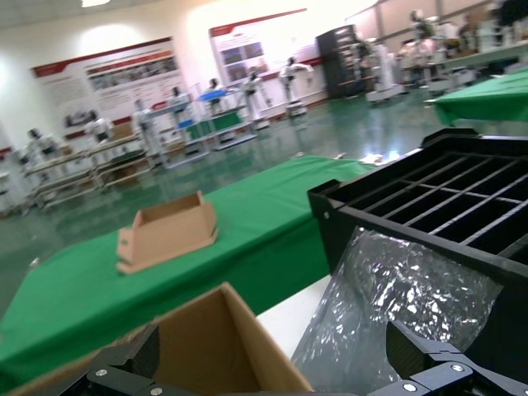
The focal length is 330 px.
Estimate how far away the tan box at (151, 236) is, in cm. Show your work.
Actual span ≈ 29.8 cm
Edges: (117, 249), (215, 213)
Span in the image = √((215 − 117)² + (249 − 213)²) = 104 px
Depth = focal length × actual span ÷ span in the image = 330 × 29.8 ÷ 104 = 94.6 cm
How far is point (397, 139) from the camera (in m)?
4.305
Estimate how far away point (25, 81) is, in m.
6.653
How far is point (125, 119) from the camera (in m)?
7.496
